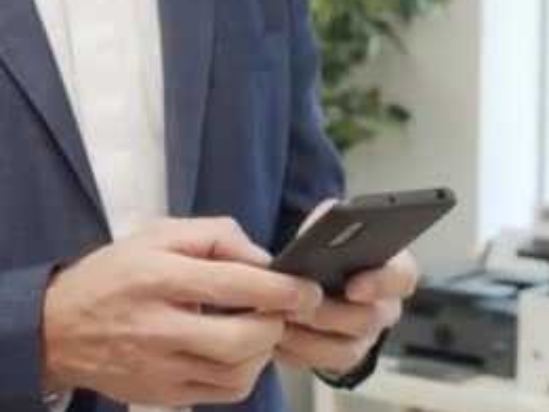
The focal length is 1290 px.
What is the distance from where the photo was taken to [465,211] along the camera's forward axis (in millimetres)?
3632

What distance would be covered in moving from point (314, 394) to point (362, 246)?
9.05 feet

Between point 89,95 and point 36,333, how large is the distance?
0.76 ft

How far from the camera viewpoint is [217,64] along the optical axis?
108 cm

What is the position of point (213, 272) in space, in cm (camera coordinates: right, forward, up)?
(-4, 84, -4)

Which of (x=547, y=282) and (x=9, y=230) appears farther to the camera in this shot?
(x=547, y=282)

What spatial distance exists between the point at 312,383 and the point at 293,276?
2933 mm

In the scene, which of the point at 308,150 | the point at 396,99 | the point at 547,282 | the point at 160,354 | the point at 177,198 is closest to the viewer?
the point at 160,354

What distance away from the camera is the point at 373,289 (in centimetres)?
97

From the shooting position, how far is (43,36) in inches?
38.6

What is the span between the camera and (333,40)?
11.4 ft

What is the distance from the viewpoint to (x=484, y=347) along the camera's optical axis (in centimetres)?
311

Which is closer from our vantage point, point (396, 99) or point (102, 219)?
point (102, 219)

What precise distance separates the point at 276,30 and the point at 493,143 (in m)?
2.53

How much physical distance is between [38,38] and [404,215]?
30cm

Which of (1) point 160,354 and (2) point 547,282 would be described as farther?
(2) point 547,282

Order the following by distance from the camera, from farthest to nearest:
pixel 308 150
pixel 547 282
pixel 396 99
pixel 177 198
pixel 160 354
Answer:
pixel 396 99 → pixel 547 282 → pixel 308 150 → pixel 177 198 → pixel 160 354

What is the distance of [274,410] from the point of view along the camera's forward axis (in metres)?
1.13

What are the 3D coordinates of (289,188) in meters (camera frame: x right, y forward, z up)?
(0.01, 1.22, 0.02)

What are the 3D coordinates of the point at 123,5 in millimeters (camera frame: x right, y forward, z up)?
(-121, 1057, 161)

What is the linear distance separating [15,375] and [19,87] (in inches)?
8.8

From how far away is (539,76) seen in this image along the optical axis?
375 cm

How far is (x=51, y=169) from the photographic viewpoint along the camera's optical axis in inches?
38.2
